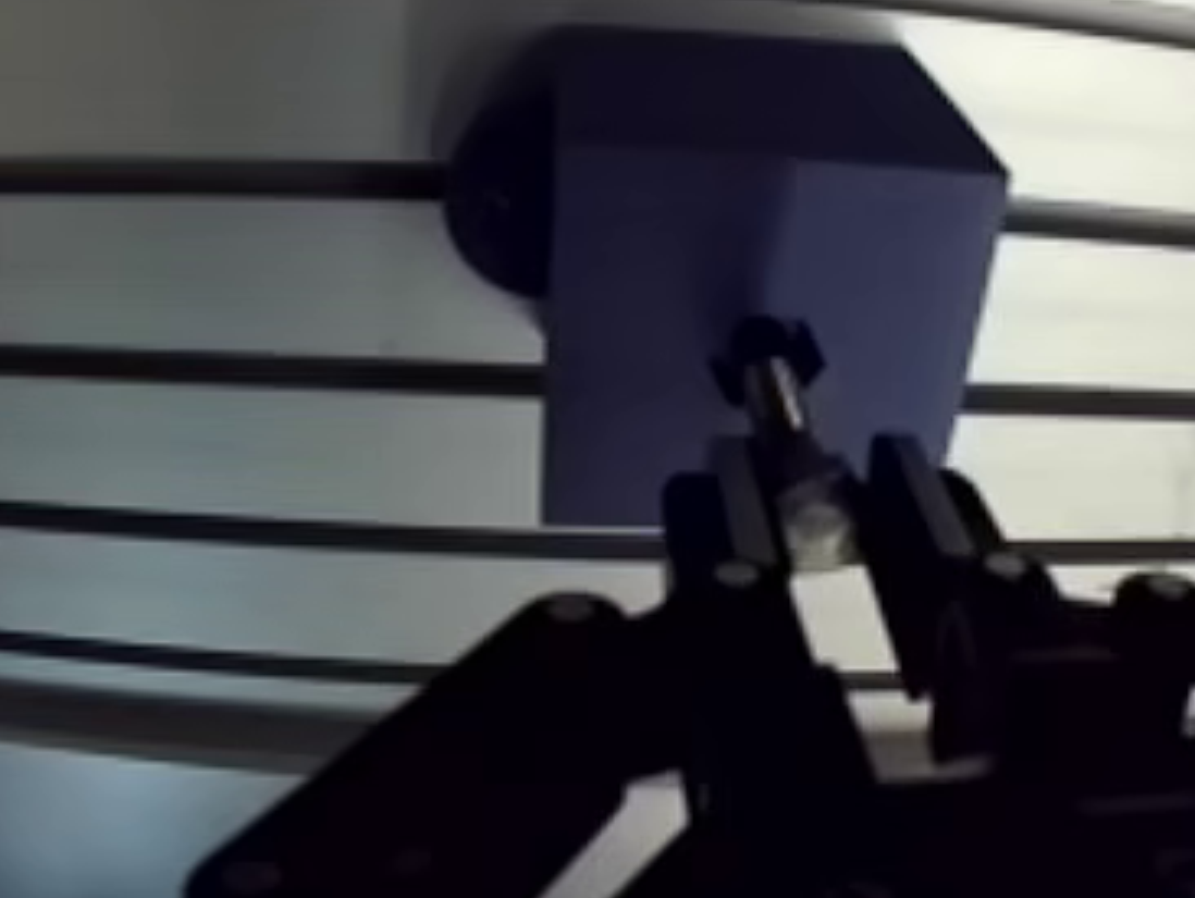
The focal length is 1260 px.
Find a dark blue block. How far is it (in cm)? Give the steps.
Position in the image: (781, 181)
Endpoints: (550, 276), (984, 283)
Apparent span = √((984 - 550)² + (283 - 276)²) = 434 px
Actual span ≈ 7.3 cm
Distance from the camera = focal length · actual span / apparent span = 1260 · 7.3 / 434 = 21.2 cm
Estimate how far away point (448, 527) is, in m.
0.326
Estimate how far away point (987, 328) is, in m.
0.292
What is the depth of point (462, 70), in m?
0.256
